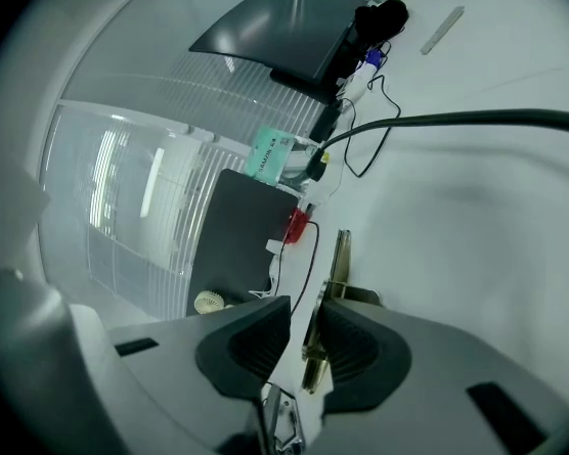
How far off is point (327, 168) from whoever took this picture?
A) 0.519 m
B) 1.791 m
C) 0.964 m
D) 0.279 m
D
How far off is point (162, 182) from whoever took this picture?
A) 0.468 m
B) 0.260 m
A
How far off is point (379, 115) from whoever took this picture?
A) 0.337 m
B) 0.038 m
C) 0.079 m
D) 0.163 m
D
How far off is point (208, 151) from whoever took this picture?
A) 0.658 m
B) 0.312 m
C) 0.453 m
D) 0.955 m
C
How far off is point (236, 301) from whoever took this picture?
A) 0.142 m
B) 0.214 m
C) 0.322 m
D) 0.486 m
D
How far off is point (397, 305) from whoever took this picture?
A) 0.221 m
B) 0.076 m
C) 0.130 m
B
